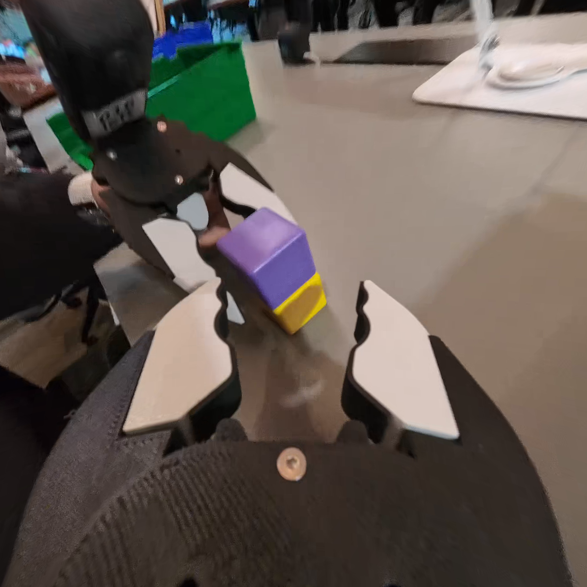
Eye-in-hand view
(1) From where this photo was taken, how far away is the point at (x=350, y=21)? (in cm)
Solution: 269.0 centimeters from the camera.
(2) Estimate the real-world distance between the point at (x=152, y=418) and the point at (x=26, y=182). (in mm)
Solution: The distance is about 292 millimeters.
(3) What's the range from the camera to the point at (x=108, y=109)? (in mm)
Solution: That's 139 millimeters.
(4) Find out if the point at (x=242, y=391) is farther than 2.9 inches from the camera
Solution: yes
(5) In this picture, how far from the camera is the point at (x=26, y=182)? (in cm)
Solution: The camera is 22.3 centimeters from the point at (x=26, y=182).
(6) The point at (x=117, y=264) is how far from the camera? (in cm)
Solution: It's 31.1 centimeters away.
